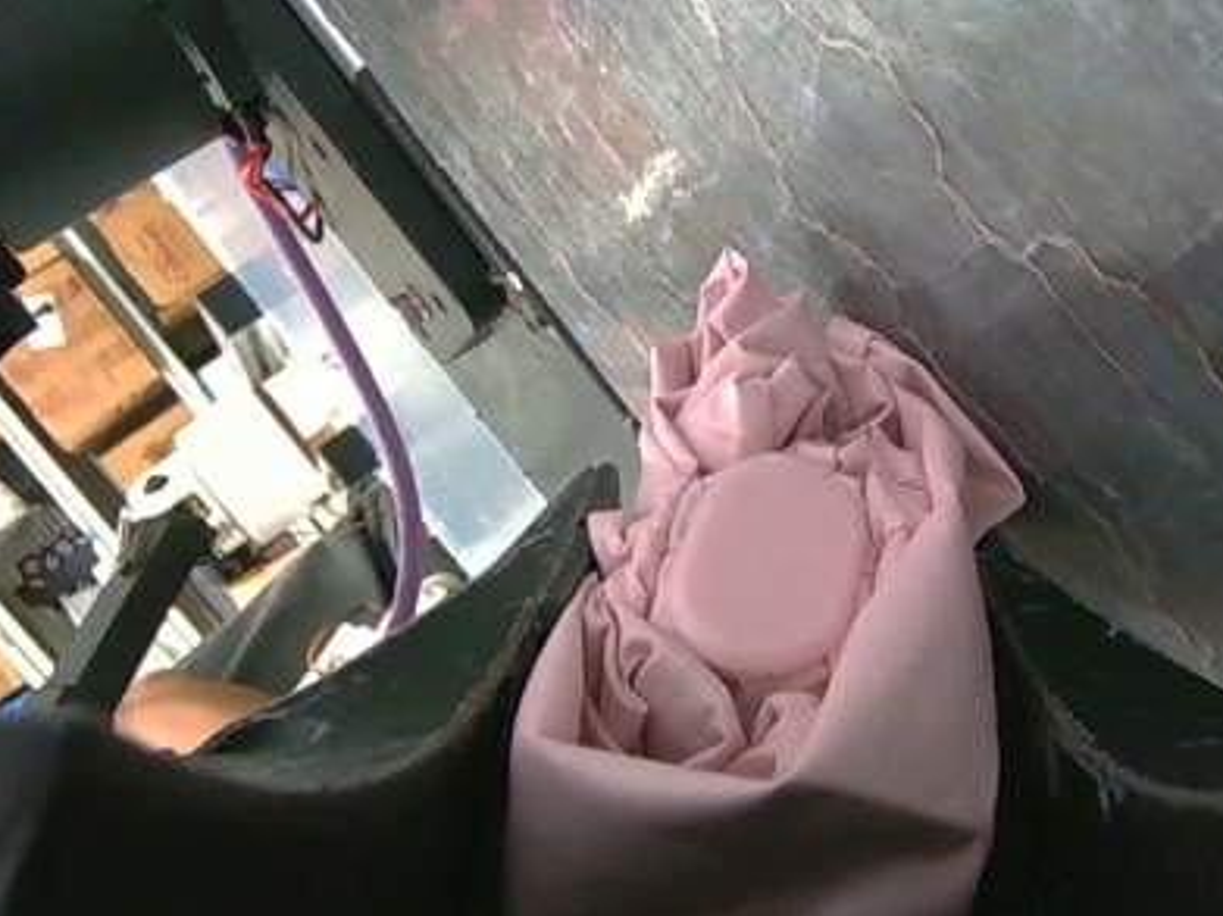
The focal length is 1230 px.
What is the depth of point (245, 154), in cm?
28.1
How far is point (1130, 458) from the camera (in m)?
0.112
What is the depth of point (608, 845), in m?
0.081
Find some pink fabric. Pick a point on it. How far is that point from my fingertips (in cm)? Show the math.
Where the fingertips would meet: at (774, 512), depth ≈ 14.9 cm
Pink fabric: at (755, 751), depth ≈ 9.5 cm
Forward = object depth − fingertip depth = 9.5 − 14.9 = -5.4 cm
Right of the fingertips ≈ -0.1 cm
Down from the fingertips ≈ 1.2 cm
Total distance = √(forward² + right² + down²) = √((-5.4)² + (-0.1)² + 1.2²) = 5.5 cm
